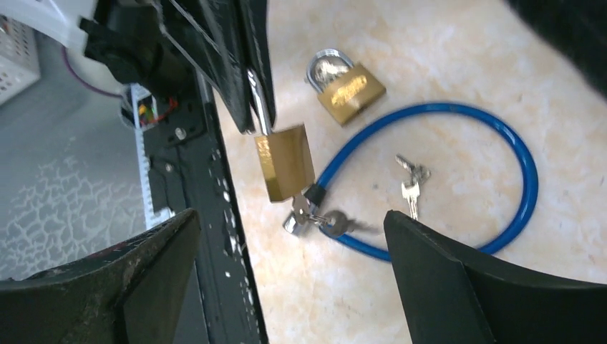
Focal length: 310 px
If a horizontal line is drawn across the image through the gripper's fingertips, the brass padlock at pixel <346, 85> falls above it.
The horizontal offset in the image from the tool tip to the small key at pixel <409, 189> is 118 mm right.
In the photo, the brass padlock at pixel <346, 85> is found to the right of the gripper.
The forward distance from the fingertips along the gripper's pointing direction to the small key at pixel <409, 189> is 120 mm.
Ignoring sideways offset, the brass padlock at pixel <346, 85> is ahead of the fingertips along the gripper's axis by 234 mm.
